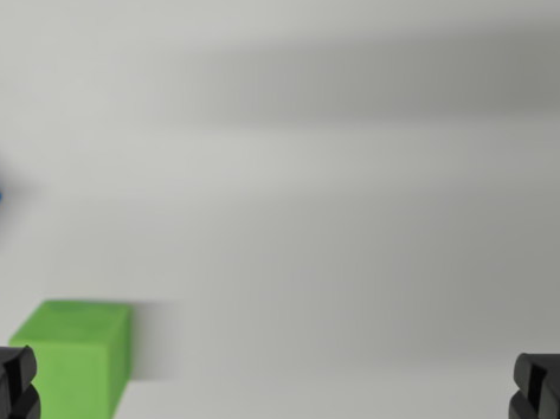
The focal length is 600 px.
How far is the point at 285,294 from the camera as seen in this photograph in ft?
1.232

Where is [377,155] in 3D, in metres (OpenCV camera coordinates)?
(0.057, -0.032, 0.353)

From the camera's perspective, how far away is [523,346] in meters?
0.384

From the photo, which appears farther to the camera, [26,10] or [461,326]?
[461,326]

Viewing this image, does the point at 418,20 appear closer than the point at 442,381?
Yes

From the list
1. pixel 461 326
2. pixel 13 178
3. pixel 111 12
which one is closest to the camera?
pixel 111 12

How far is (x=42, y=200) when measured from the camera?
1.184ft

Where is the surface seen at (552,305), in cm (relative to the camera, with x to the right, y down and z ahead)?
(17.1, 6.1, 37.7)

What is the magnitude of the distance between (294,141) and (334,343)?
133mm

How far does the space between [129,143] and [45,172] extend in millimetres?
53

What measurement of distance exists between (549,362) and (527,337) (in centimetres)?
30.7

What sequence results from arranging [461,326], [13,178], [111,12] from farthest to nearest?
[461,326]
[13,178]
[111,12]

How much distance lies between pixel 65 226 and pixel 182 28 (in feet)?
0.451

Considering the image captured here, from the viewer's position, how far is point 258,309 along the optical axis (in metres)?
0.378

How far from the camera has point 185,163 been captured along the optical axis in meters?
0.354

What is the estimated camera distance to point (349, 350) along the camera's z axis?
0.385m

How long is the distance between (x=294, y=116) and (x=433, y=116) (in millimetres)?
81

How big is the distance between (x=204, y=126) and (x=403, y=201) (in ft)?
0.415

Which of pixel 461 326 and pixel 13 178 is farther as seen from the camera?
pixel 461 326

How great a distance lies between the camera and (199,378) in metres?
0.391

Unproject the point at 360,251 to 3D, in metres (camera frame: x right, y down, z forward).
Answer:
(0.050, 0.026, 0.368)

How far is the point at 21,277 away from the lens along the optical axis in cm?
37.4

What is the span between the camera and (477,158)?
35.3 centimetres
